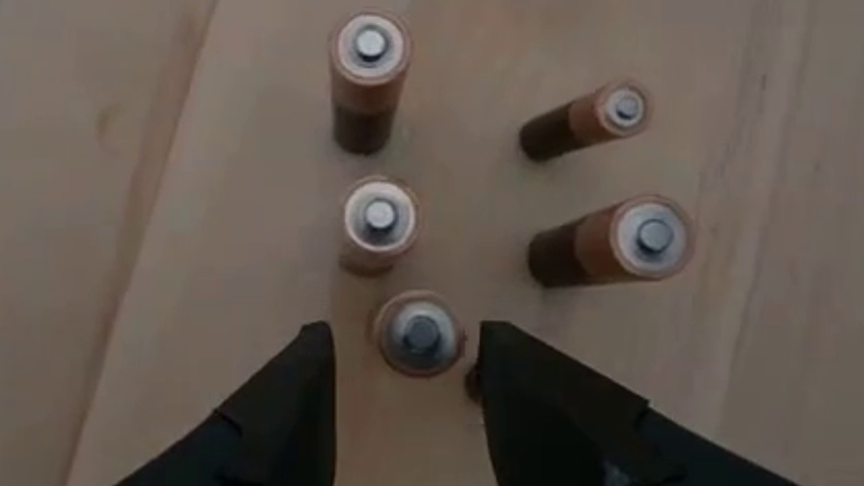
<question>Tell me: which way should the gripper move sideways to avoid the copper-topped battery @ x=604, y=116, left or right?
A: right
B: left</question>
<answer>B</answer>
<question>Will a move to the left bring the gripper farther from the dark copper-ended battery @ x=627, y=243?
A: Yes
B: No</question>
<answer>A</answer>
<question>Down or up in the picture: which way must the copper-topped battery @ x=604, y=116 go to end up at the dark copper-ended battery @ x=627, y=243?
A: down
B: up</question>
<answer>A</answer>
